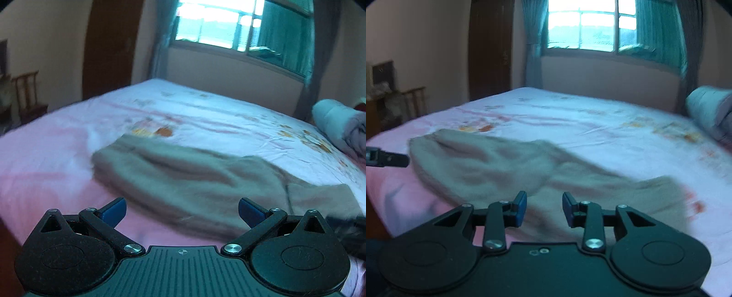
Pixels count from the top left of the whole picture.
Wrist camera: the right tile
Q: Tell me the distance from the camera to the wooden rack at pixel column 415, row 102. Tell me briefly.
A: Somewhere near 152 cm.
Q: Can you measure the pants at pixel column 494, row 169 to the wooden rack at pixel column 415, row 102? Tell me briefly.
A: Estimated: 200 cm.
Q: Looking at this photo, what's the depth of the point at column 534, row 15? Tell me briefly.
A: 139 cm from the camera.
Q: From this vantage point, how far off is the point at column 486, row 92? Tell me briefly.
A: 217 cm from the camera.
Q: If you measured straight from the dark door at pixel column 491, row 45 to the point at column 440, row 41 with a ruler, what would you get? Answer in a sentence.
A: My estimate is 75 cm.
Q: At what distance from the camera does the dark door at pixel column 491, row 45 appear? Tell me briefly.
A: Approximately 183 cm.
